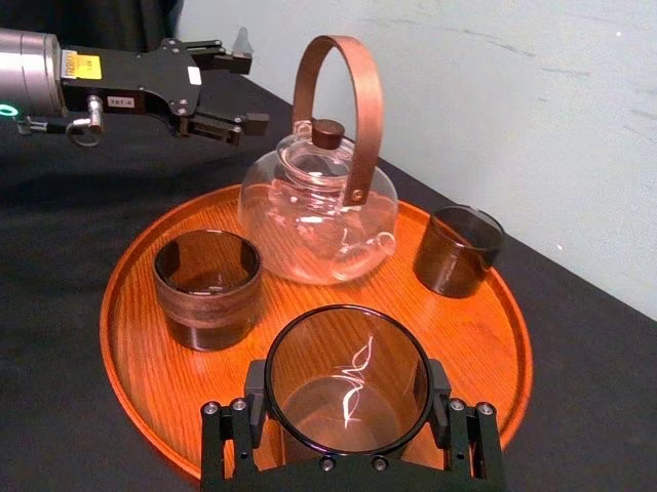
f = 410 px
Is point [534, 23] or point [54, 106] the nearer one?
point [54, 106]
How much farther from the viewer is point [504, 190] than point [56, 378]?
20.6cm
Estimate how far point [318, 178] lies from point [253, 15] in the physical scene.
54.7cm
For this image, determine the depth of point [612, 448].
27.1cm
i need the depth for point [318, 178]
30.9cm
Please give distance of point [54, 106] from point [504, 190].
43.4cm
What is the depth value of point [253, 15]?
70.2cm
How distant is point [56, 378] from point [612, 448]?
36.9cm
